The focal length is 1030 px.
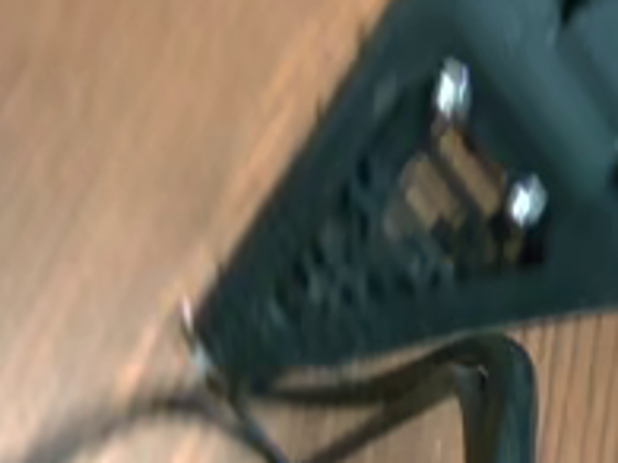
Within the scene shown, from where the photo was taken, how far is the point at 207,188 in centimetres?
52.7

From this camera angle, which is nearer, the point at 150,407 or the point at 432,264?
the point at 432,264

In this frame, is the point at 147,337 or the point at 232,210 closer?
the point at 147,337

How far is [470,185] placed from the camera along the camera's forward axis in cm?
17.0

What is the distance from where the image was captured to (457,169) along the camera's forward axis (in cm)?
17.1

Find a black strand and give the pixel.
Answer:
(499, 432)

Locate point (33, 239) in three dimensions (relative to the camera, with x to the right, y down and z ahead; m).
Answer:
(-0.121, 0.003, 0.499)

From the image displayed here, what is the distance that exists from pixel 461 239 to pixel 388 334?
22 mm

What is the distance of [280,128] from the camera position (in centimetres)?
55.2

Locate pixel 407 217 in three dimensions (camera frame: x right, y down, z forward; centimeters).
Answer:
(1.7, -0.2, 17.6)

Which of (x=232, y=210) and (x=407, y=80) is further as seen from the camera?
(x=232, y=210)

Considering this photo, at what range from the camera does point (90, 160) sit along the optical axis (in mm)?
525

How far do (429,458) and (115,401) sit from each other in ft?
0.461

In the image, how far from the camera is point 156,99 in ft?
1.797

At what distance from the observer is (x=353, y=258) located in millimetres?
182

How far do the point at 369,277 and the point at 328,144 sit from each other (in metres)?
0.024

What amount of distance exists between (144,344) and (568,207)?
34.5cm

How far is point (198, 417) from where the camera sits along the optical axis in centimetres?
46.9
